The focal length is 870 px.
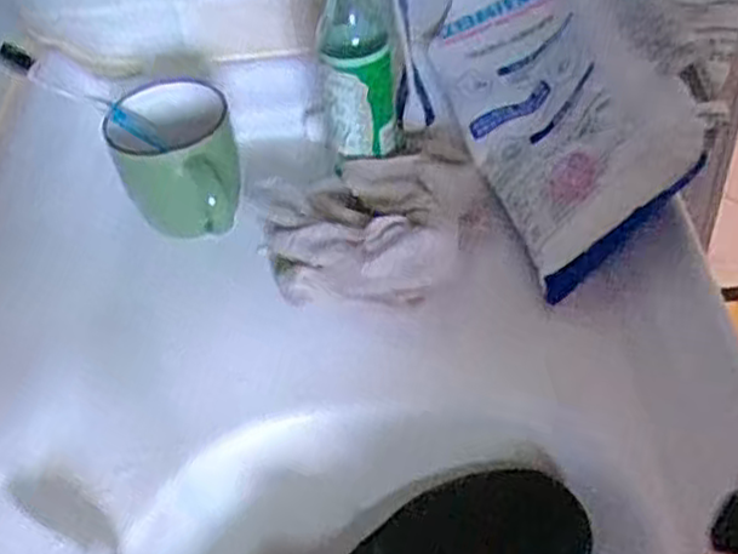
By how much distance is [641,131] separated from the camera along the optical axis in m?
0.530

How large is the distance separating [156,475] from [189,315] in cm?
12.1

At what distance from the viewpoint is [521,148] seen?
0.616 meters

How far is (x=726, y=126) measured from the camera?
515mm

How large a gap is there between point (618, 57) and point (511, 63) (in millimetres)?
110

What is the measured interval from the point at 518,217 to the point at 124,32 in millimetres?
353

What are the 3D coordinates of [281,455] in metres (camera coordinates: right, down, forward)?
(-0.054, 0.110, 0.533)

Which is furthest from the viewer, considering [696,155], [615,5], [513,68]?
[513,68]

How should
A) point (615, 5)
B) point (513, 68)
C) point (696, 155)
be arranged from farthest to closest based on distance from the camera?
point (513, 68)
point (615, 5)
point (696, 155)

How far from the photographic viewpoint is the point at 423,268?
53.7 cm

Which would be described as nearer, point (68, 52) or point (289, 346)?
point (289, 346)

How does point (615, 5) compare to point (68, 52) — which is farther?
point (68, 52)

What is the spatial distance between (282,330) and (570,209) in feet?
0.660

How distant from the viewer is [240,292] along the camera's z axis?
23.59 inches

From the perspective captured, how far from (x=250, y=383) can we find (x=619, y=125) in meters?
0.282

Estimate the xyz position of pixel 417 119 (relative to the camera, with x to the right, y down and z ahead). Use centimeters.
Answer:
(3.5, -11.5, 63.3)

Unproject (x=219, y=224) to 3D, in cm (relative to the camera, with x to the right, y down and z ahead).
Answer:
(-10.4, -3.6, 59.9)

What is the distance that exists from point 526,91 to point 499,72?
2.7 cm

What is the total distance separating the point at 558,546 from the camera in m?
0.478

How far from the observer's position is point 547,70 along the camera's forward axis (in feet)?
2.012

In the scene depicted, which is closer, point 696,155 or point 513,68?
point 696,155

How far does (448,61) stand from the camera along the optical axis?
2.126 feet

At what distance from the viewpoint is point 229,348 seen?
1.880ft
